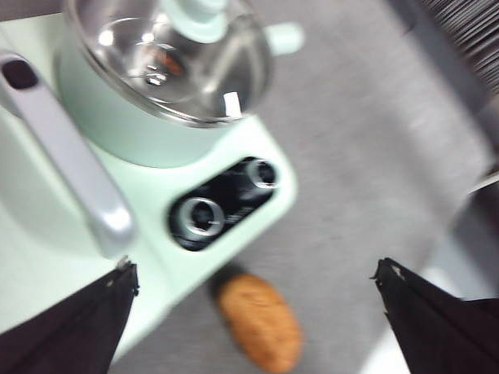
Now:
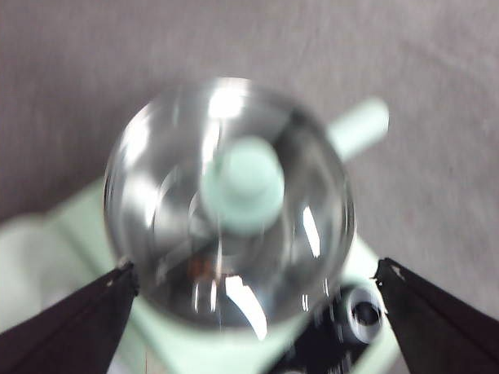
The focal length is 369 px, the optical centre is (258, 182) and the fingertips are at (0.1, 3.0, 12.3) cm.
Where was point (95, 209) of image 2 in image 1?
[32, 30]
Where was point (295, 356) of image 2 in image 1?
[206, 191]
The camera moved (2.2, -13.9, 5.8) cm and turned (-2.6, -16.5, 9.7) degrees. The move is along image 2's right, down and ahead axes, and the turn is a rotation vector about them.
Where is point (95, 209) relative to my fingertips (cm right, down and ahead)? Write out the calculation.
In image 1: (32, 30)
Lens distortion: small
Corrected for the turn = (32, 30) rotated by (2.6, 16.5, -9.7) degrees = (136, 58)
Parallax in y = 58 - 209 = -151 px
Pixels from centre = 58 - 182 = -124 px
Depth = (focal length × move down - pixels from centre × move ahead) / parallax = (369 × (-13.9) - (-124) × 5.8) / (-151) = (-5129.1 - (-719.2)) / (-151) = -4409.9 / (-151) = 29.2 cm
Right of the camera = (x - centre x) × depth / focal length = (95 - 258) × 29.2 / 369 = -12.9 cm
Down from the camera = (y - centre y) × depth / focal length = (209 - 182) × 29.2 / 369 = 2.1 cm
From the fingertips = (right, down, depth) - fingertips = (-12.9, 2.1, 29.2) - (0.1, 3.0, 12.3) = (-13.0, -0.9, 16.9) cm
Between the fingers? no
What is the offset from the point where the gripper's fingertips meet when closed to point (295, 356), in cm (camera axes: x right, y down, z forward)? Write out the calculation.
In image 1: (206, 191)
Lens distortion: small
Corrected for the turn = (206, 191) rotated by (2.6, 16.5, -9.7) degrees = (313, 174)
Parallax in y = 174 - 356 = -182 px
Pixels from centre = 174 - 182 = -8 px
Depth = (focal length × move down - pixels from centre × move ahead) / parallax = (369 × (-13.9) - (-8) × 5.8) / (-182) = (-5129.1 - (-46.4)) / (-182) = -5082.7 / (-182) = 27.9 cm
Right of the camera ≈ 2.8 cm
Down from the camera ≈ 13.0 cm
From the fingertips = (right, down, depth) - fingertips = (2.8, 13.0, 27.9) - (0.1, 3.0, 12.3) = (2.7, 10.0, 15.6) cm
Between the fingers? no
